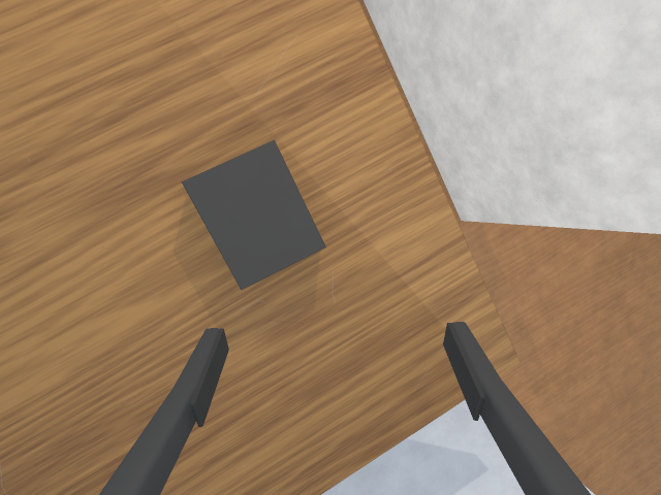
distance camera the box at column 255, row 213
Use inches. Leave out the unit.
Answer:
11.5
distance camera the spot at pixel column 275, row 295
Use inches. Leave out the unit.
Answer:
13.1
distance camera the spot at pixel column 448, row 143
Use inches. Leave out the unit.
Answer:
34.6
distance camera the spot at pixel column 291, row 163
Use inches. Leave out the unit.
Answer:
12.7
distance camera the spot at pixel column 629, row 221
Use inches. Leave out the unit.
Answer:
21.3
